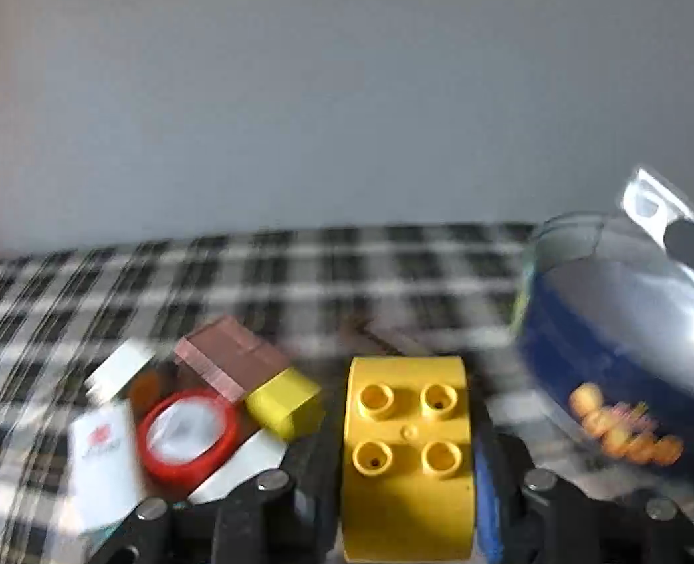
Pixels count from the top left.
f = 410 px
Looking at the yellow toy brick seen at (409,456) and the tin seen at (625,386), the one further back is the tin.
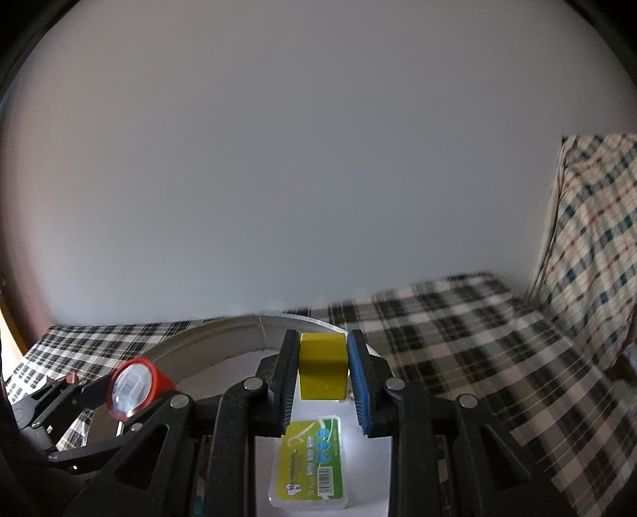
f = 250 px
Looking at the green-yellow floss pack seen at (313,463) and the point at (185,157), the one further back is the point at (185,157).
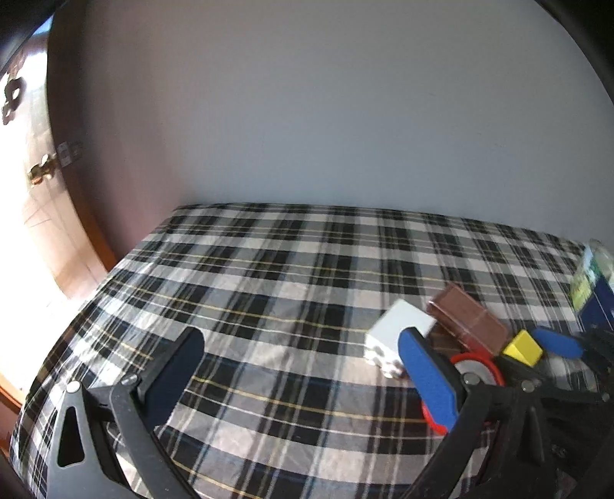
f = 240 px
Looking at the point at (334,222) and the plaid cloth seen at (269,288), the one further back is the point at (334,222).
